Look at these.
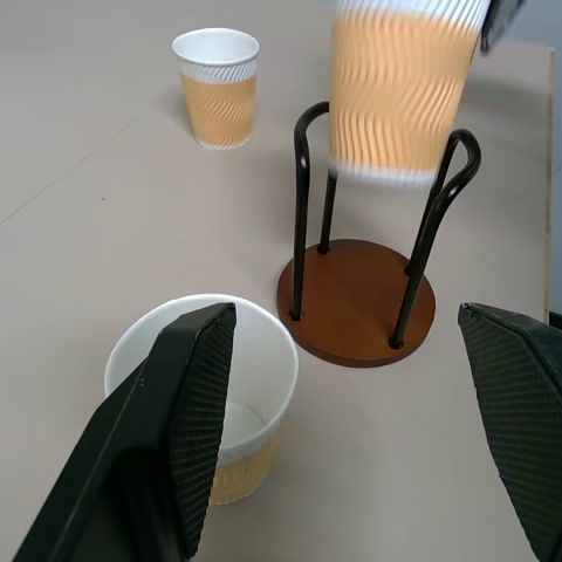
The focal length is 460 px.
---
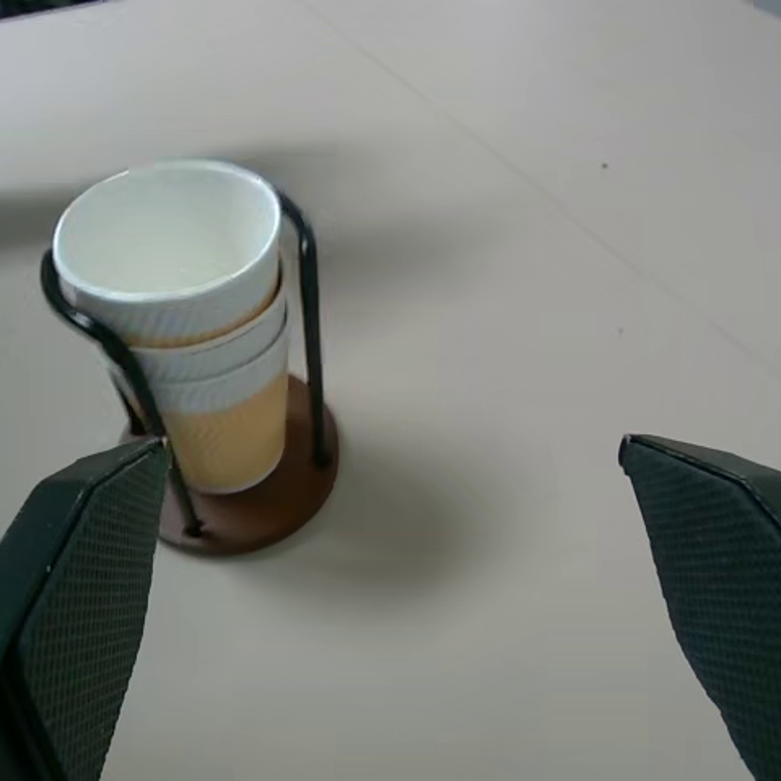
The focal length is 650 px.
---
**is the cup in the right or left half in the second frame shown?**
Left

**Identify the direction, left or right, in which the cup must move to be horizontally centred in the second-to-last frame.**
Right

